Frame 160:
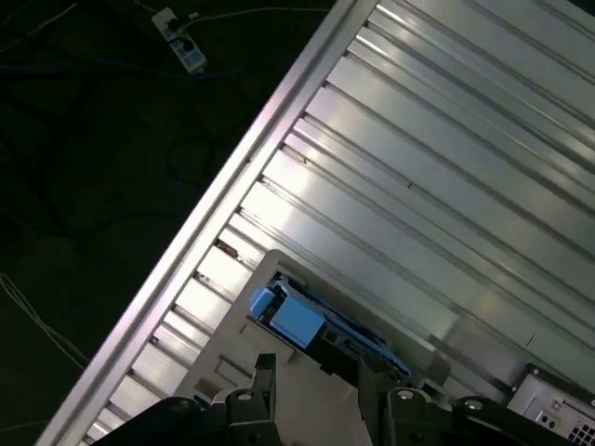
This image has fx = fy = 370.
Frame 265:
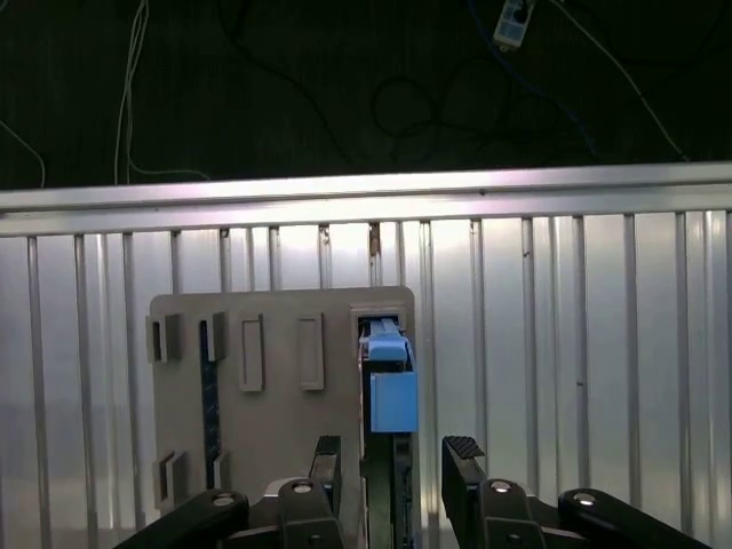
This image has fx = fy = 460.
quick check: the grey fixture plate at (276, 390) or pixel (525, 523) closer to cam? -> Pixel (525, 523)
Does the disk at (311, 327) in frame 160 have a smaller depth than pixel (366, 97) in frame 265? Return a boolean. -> True
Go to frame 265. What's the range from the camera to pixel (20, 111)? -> 1.22 m
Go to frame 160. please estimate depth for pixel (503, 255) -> 0.37 m
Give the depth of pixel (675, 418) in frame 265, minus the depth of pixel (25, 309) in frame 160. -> -0.86 m
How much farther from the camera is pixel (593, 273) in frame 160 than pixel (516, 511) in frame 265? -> 0.27 m
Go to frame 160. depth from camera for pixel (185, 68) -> 1.22 m
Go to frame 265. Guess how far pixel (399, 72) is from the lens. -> 1.17 m
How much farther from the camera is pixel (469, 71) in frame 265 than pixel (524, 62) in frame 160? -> 0.79 m
